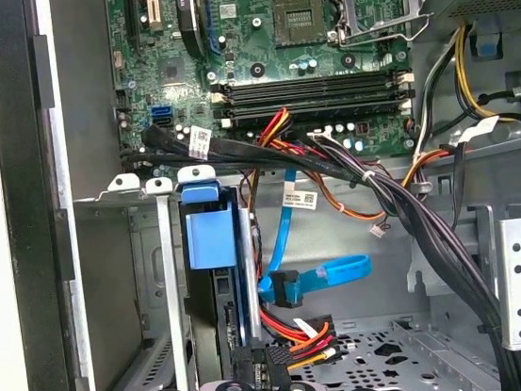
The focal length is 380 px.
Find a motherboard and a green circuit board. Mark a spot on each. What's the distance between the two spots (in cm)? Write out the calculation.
Motherboard: at (213, 60), depth ≈ 30.9 cm
Green circuit board: at (156, 73), depth ≈ 30.9 cm
Difference across the image ≈ 4.8 cm
Depth difference = 30.9 − 30.9 = 0.0 cm
Total distance = √(difference across the image² + depth difference²) = √(4.8² + 0.0²) = 4.8 cm
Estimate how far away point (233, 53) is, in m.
0.308
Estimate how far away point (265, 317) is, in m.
0.239
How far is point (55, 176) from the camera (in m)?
0.163
